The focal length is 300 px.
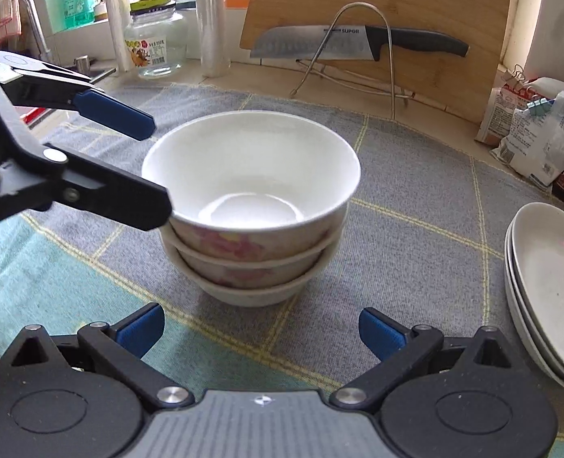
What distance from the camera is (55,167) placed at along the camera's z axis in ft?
0.227

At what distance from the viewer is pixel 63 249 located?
0.683 ft

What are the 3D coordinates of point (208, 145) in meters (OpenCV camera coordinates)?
(-0.046, -0.053, 0.182)

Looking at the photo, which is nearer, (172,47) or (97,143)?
(97,143)

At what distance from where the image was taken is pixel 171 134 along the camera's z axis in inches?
6.38

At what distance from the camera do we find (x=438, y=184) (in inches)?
11.26

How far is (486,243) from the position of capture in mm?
236

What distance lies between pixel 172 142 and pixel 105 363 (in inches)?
5.26

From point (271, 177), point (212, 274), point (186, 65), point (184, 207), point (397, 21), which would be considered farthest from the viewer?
point (186, 65)

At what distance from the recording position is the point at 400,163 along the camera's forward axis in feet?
0.995

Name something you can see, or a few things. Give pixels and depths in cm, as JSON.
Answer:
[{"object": "grey checked cloth", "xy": [415, 251], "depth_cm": 22.6}]

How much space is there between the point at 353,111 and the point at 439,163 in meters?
0.131

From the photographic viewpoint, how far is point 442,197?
0.272 metres

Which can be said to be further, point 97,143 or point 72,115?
point 72,115

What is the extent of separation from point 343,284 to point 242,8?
18.78 inches

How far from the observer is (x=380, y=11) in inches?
11.57

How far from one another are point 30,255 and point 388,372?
28.2 cm

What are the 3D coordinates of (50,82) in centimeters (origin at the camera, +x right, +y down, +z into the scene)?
(-12.5, -8.3, 11.5)
